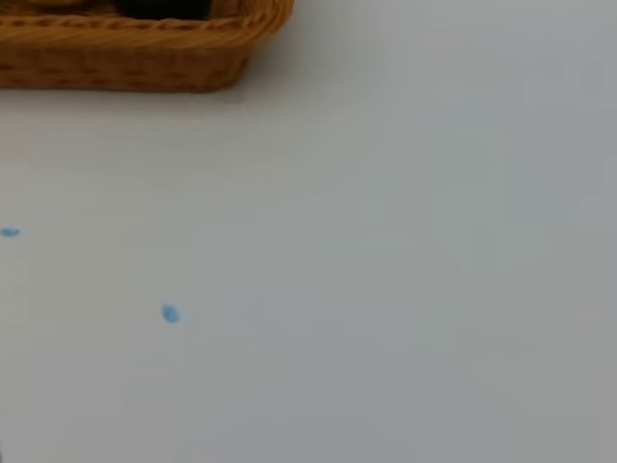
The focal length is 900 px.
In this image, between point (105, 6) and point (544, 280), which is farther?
point (105, 6)

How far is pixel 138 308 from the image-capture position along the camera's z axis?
44.3cm

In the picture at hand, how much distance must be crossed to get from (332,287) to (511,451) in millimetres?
116

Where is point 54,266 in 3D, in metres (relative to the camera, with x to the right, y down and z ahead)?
(-0.128, 0.018, 0.459)

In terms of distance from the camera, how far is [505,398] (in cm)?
41.7

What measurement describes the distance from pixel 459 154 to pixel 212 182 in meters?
0.14

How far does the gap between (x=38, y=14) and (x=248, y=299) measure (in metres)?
0.26

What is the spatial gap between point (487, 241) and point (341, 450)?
14.4 cm

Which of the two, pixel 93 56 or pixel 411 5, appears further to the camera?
pixel 411 5

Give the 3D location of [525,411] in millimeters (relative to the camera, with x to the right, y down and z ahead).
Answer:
(98, 82, 413)

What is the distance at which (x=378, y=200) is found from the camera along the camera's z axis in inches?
19.38

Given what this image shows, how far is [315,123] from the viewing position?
1.740 feet

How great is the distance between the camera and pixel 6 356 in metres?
0.42

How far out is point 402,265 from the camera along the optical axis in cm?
46.5

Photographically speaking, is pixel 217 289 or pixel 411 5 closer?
pixel 217 289

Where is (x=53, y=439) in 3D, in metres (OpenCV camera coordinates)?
(-0.111, 0.091, 0.399)

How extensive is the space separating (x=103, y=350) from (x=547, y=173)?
0.855 ft

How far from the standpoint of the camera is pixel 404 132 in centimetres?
52.8

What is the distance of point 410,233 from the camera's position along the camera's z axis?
0.48 metres

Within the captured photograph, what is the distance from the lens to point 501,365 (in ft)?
1.41
